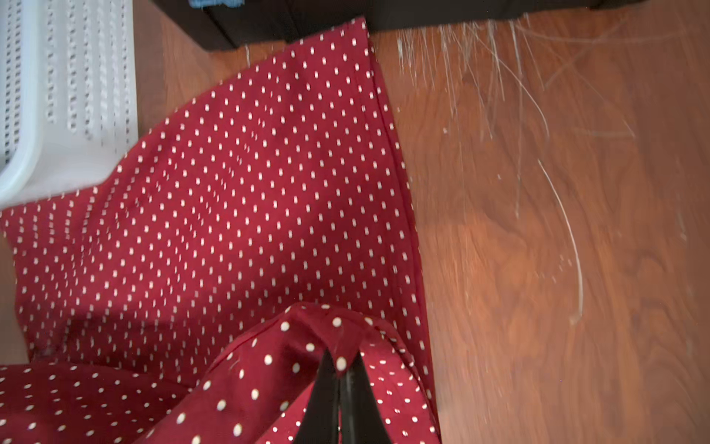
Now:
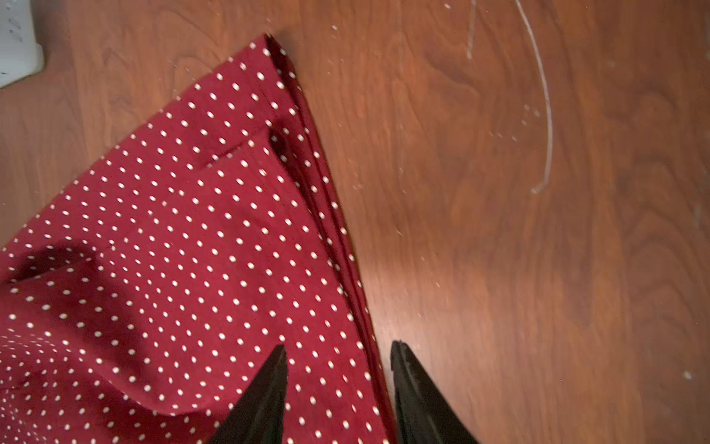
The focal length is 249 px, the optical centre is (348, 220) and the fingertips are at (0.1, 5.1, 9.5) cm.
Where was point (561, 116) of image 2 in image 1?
[587, 267]
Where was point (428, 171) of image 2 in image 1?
[489, 297]
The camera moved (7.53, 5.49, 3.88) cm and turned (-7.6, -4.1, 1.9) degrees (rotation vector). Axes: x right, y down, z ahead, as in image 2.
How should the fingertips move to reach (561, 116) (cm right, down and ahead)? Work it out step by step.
Match in image 1: (587, 267)
Lens distortion: small, but non-square pixels can throw off triangulation
Estimated depth ≈ 13.5 cm
Right of the camera ≈ 11.6 cm
Down from the camera ≈ -5.3 cm
Offset = (right, down, depth) − fingertips = (11.6, -5.3, 13.5) − (0.1, 5.1, 9.5) = (11.5, -10.4, 4.0) cm
Between the fingers? no
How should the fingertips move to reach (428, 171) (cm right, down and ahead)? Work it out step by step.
Match in image 1: (489, 297)
Lens distortion: small, but non-square pixels can throw off triangulation
Estimated depth ≈ 15.1 cm
Right of the camera ≈ 4.9 cm
Down from the camera ≈ -2.7 cm
Offset = (right, down, depth) − fingertips = (4.9, -2.7, 15.1) − (0.1, 5.1, 9.5) = (4.8, -7.8, 5.6) cm
Between the fingers? no
